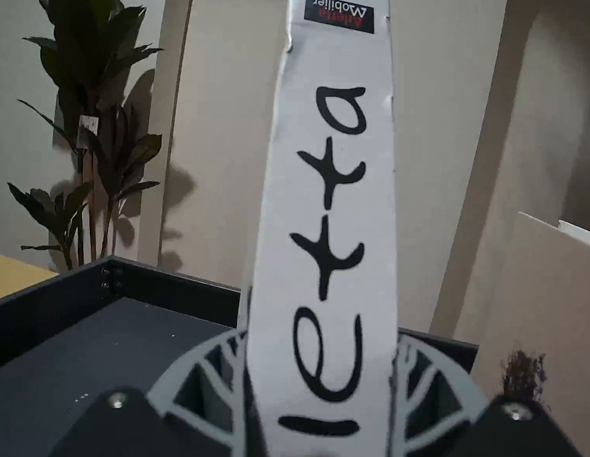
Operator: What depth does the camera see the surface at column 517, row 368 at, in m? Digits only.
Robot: 0.191
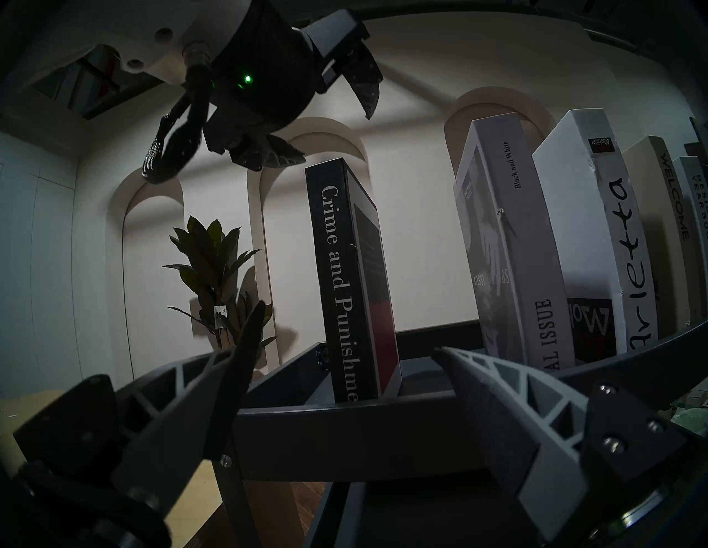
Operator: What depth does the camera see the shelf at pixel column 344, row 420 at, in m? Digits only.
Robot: 0.183
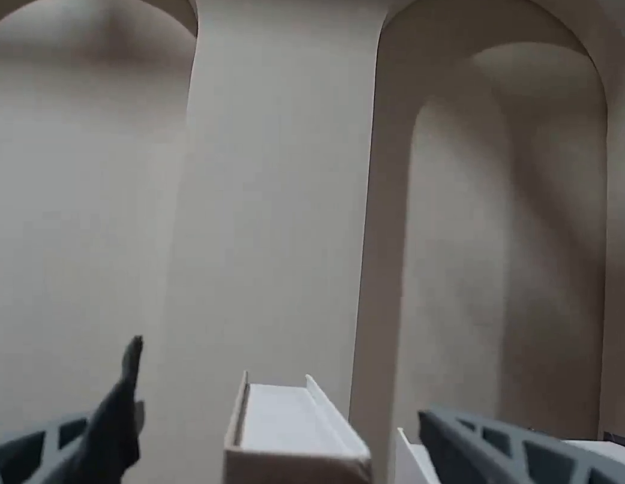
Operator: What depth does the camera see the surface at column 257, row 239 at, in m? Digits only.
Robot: 1.486
